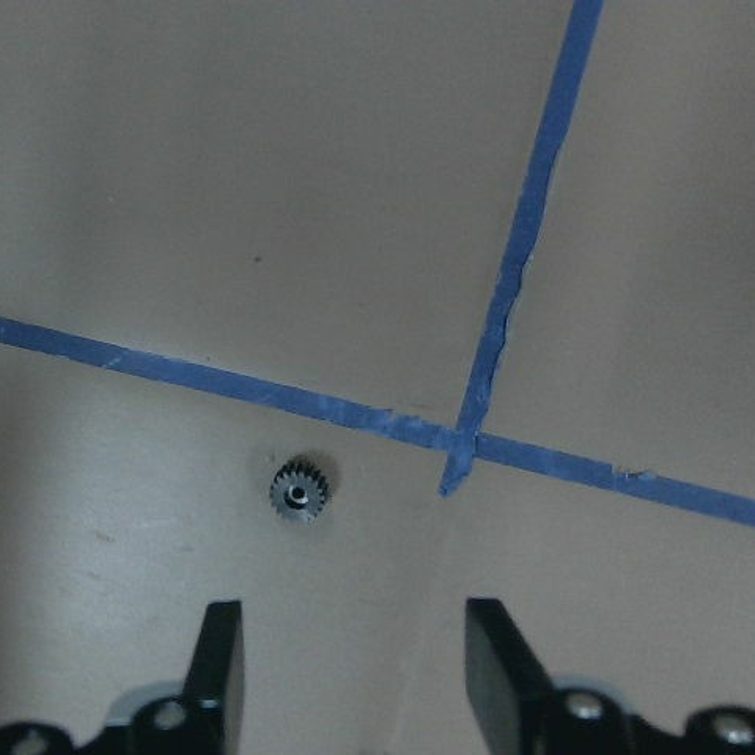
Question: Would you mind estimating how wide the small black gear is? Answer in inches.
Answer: 0.9 inches

